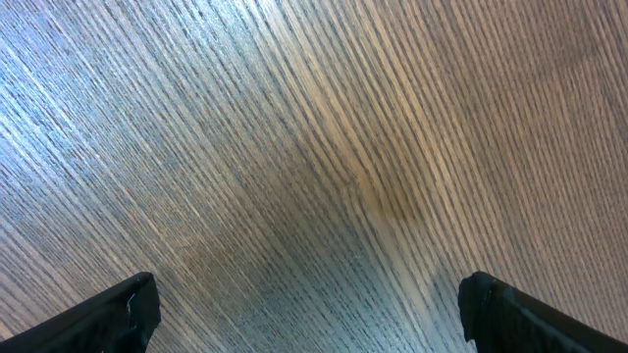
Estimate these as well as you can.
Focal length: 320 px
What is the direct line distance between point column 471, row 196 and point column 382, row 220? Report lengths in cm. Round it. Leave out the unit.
4
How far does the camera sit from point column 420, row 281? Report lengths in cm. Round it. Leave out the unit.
12
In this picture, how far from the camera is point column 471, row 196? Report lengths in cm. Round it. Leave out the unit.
12
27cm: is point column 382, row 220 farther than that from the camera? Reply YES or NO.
NO
